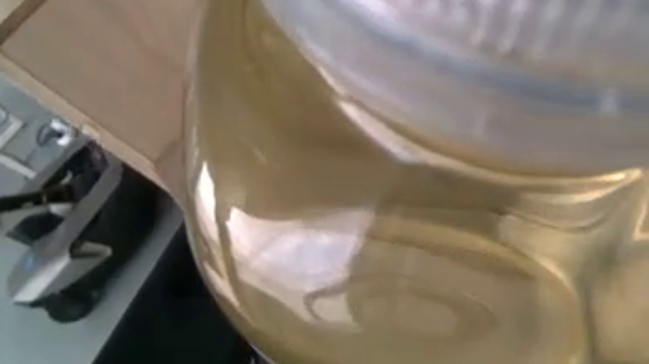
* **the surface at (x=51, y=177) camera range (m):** 2.169
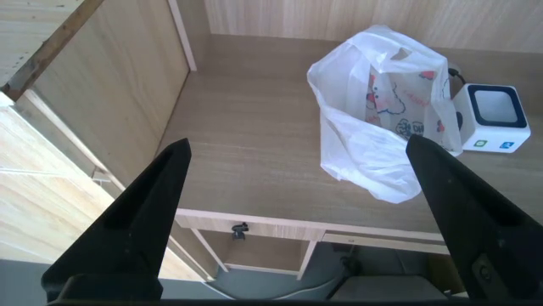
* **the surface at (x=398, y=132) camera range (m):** 0.529
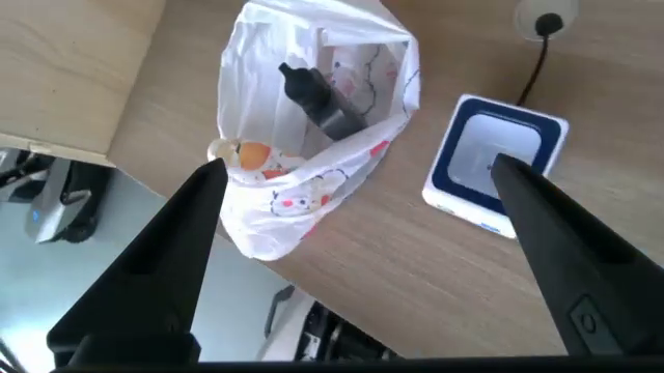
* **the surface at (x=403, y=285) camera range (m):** 0.368
